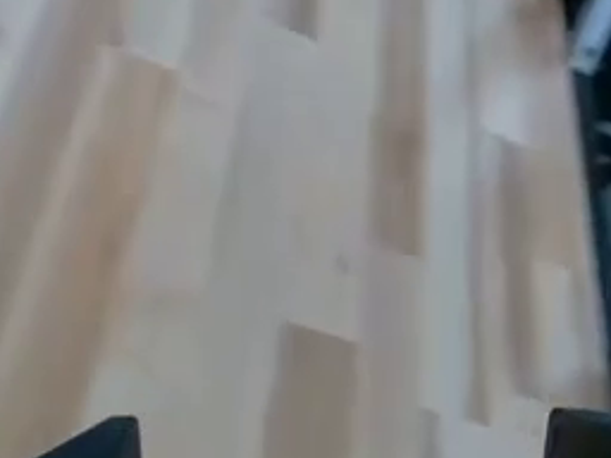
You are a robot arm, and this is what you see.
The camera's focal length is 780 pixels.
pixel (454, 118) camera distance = 59 centimeters
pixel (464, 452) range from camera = 43 centimeters
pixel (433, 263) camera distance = 49 centimeters
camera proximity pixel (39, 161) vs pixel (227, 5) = pixel (39, 161)
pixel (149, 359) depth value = 37 centimeters
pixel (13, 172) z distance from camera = 39 centimeters
